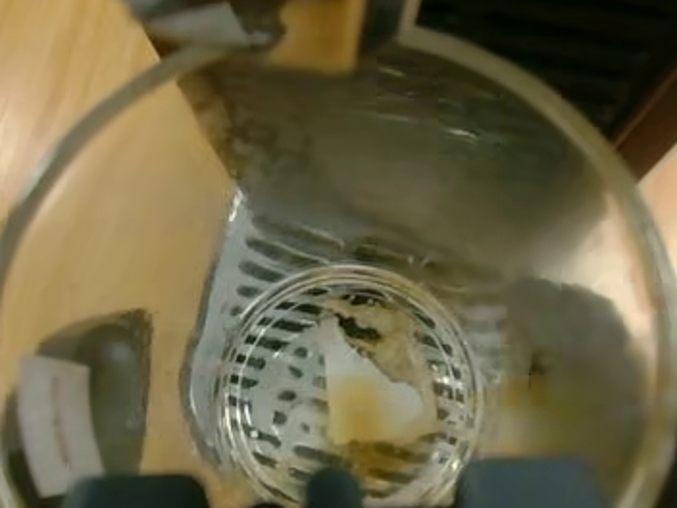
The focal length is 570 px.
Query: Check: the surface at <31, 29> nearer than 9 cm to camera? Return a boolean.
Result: False
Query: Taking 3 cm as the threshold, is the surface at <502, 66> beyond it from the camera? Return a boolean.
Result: True
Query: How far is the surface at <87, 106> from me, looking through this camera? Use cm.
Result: Around 19.8 cm.
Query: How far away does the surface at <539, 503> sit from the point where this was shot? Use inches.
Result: Around 2.0 in.
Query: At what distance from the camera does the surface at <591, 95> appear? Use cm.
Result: Around 7.9 cm.
